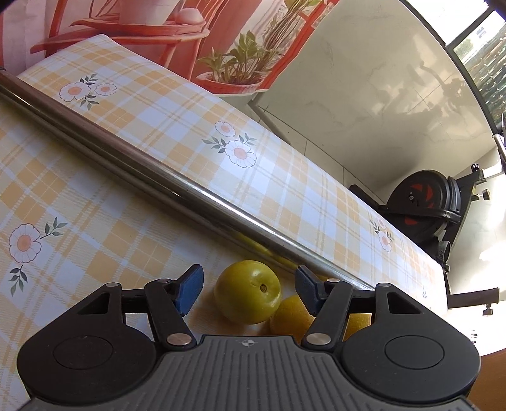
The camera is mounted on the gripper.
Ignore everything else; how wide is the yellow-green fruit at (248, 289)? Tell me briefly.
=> Approximately 0.046 m.
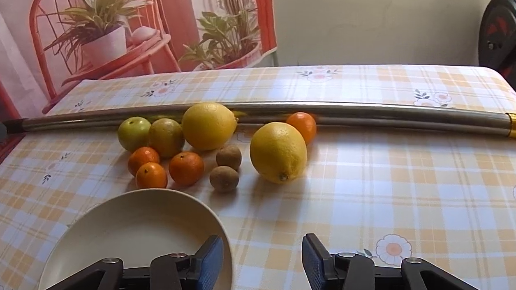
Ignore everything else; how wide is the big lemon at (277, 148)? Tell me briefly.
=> Approximately 0.054 m.
